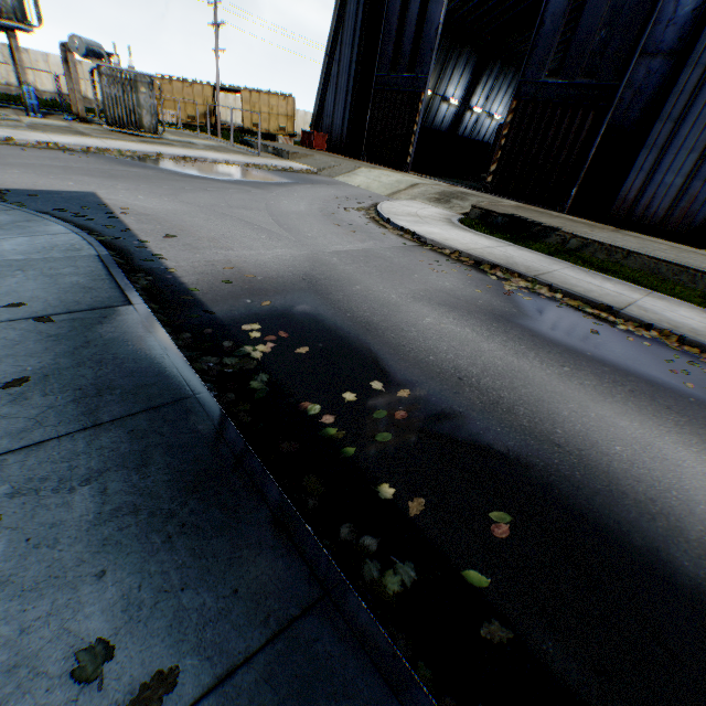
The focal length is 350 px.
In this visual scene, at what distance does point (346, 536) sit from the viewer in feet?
7.72

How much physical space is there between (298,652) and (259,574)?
1.34 ft

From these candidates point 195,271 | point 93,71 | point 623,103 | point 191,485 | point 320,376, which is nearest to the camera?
point 191,485

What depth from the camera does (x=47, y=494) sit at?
6.78ft

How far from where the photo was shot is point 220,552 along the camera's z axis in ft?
6.42

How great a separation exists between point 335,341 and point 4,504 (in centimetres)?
324

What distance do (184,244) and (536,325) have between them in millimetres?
6573

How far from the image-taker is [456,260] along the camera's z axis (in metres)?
8.95

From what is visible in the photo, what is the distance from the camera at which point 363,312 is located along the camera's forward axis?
540 cm

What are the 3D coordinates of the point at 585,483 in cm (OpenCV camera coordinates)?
(206, 116, 313)

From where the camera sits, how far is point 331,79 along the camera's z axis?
26.4 m

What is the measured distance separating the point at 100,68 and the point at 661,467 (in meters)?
26.5

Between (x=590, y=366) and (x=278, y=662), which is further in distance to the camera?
(x=590, y=366)

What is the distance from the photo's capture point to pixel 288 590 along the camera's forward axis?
1.85 m

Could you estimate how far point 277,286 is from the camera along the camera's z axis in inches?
225

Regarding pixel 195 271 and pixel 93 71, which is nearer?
pixel 195 271

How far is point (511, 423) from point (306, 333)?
2.62m

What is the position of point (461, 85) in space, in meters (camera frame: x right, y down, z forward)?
(10.79, -26.57, 35.06)

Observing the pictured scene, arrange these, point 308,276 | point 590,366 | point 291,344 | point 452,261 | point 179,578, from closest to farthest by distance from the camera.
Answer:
point 179,578 → point 291,344 → point 590,366 → point 308,276 → point 452,261

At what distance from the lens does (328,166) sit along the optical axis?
21141 mm

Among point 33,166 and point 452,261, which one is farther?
point 33,166

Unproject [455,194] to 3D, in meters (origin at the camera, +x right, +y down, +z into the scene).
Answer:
(4.81, -7.47, 16.66)

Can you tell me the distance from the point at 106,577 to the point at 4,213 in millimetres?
7059
